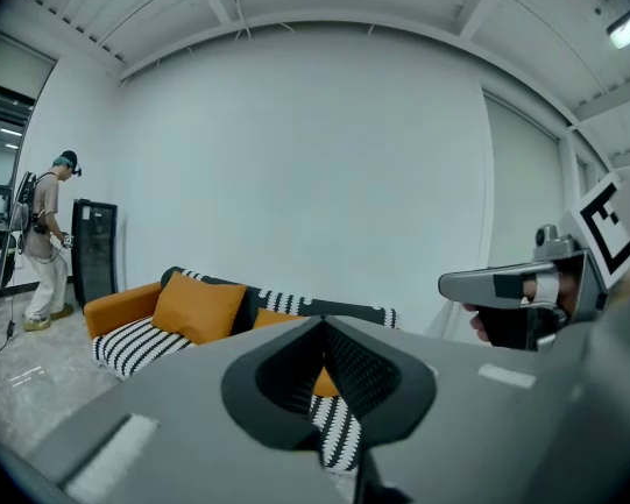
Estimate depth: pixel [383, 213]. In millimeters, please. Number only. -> 925
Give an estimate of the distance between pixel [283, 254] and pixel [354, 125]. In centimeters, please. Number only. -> 89.6
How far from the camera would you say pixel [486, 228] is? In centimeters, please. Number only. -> 83.8
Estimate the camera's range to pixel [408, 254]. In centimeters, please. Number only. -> 93.4
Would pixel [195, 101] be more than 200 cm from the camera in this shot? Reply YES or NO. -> NO
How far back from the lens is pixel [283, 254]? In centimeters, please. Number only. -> 103.1
